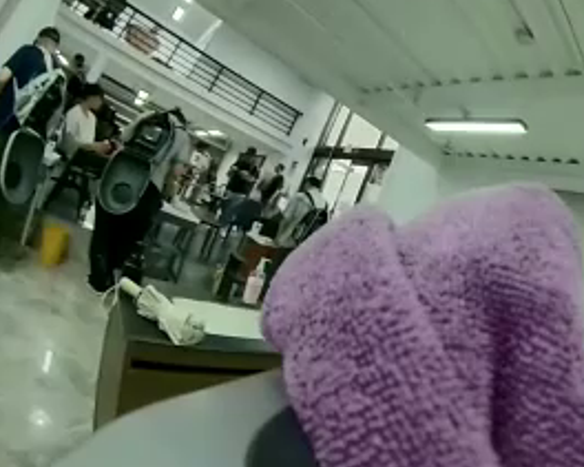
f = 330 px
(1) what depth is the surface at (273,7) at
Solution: 2.95 m
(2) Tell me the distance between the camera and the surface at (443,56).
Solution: 2.41 m
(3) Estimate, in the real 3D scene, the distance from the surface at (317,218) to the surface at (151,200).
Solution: 1.46 m
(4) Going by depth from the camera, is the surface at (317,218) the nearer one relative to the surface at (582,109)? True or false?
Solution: false
